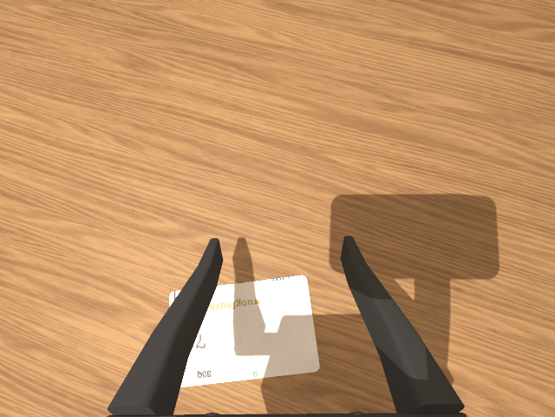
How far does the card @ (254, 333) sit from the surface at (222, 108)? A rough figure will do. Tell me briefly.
About 150 mm apart.
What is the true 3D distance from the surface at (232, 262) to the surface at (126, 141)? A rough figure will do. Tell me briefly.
About 115 mm.
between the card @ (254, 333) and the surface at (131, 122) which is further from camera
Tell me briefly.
The surface at (131, 122) is further away.
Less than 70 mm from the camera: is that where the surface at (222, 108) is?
no
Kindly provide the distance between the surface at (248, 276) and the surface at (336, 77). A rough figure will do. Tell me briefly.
It comes to 150 mm.
